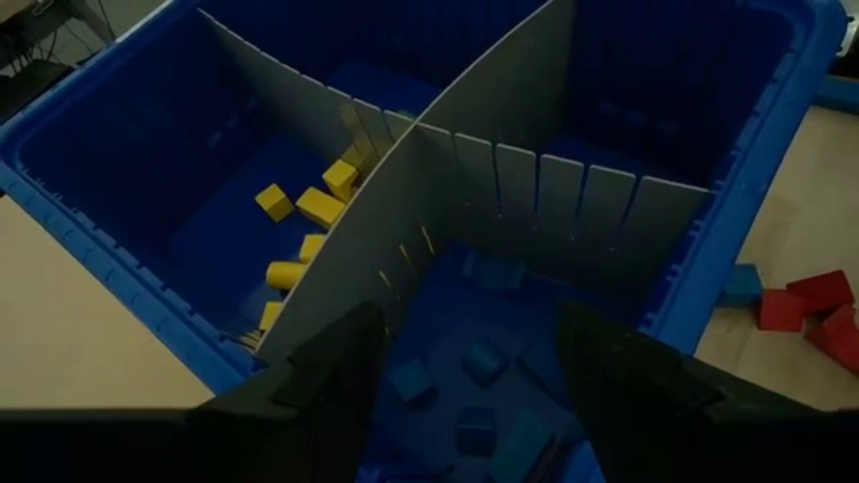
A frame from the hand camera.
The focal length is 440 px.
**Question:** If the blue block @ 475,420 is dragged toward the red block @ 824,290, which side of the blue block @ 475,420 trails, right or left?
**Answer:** left

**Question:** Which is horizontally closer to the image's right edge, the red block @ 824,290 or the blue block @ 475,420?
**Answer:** the red block

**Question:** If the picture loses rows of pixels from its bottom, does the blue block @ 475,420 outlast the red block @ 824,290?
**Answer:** no

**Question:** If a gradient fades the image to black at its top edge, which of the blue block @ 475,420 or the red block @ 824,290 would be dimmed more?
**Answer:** the red block

